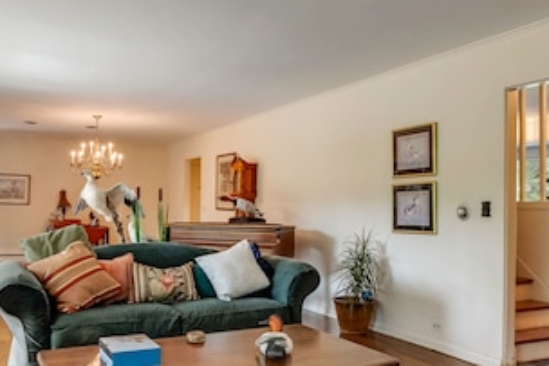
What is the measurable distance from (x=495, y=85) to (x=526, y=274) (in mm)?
1964

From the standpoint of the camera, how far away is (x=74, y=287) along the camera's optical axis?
9.83 ft

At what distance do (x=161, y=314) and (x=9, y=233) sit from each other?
6.86m

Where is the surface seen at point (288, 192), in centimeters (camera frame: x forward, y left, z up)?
(615, -14, -11)

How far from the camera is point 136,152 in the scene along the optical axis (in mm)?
9704

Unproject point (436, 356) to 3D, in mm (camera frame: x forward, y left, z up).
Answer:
(4037, -1224, -1328)

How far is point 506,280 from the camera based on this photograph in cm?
371

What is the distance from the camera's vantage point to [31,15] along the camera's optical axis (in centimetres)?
328

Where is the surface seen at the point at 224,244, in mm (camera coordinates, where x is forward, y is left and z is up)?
(5706, 553, -675)

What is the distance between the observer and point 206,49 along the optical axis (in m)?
4.03

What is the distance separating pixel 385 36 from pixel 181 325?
2393mm

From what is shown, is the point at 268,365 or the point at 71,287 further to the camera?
the point at 71,287

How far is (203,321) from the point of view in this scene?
3.14 m

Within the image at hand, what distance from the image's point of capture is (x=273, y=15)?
3.34m

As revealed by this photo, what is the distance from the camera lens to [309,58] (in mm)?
4307

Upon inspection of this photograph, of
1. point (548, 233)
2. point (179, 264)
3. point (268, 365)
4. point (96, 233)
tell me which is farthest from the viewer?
point (96, 233)

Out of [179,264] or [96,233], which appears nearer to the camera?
[179,264]

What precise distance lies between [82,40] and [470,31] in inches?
107

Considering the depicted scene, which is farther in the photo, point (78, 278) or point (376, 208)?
point (376, 208)

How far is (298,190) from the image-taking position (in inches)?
234

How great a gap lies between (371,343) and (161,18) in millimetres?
2986

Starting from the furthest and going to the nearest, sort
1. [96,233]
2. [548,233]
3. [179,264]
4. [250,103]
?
[96,233], [250,103], [548,233], [179,264]

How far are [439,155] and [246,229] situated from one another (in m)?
2.22
